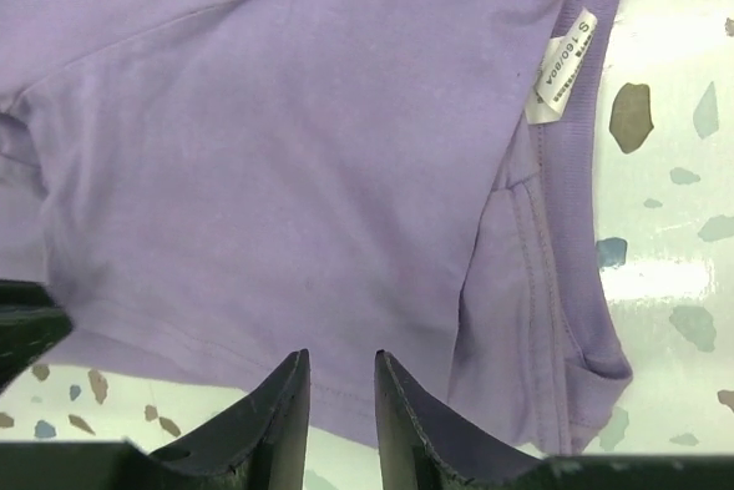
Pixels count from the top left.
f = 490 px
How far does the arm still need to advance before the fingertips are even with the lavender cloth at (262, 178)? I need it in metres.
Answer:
0.082 m in the pointing direction.
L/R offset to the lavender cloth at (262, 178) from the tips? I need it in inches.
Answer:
I'd say 1.3 in left.
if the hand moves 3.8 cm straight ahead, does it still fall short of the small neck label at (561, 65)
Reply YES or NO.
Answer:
YES
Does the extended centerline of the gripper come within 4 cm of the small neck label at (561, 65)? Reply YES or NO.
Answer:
NO
